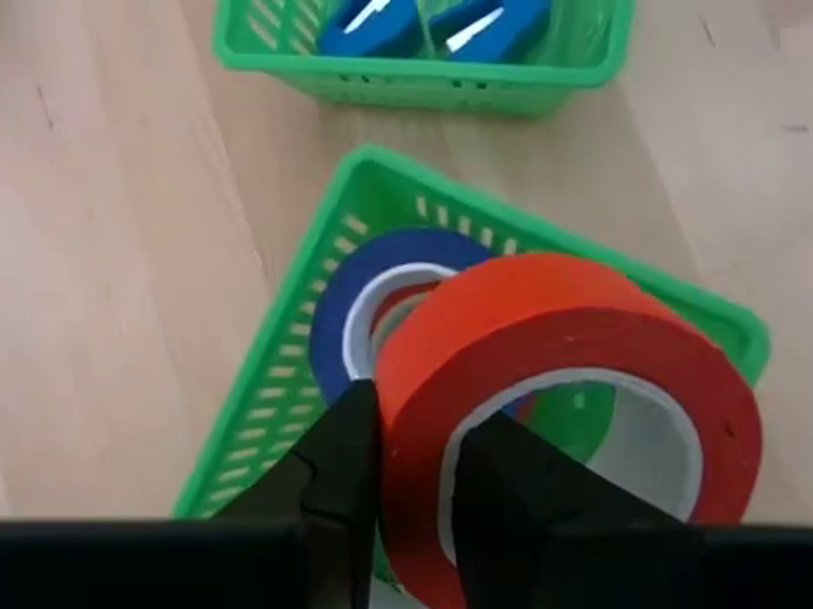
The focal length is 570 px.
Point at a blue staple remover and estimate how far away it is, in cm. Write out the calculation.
Location: (375, 28)
Endpoints: (324, 28), (422, 28)
Size in pixels = 422 - 324 = 98 px
True size ~ 3.4 cm
Depth = focal length * true size / size in pixels = 570 * 3.4 / 98 = 19.8 cm
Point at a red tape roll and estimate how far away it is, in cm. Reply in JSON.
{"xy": [533, 322], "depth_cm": 7.9}
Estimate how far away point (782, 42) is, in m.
0.180
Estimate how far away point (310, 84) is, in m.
0.186
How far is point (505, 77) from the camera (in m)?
0.147
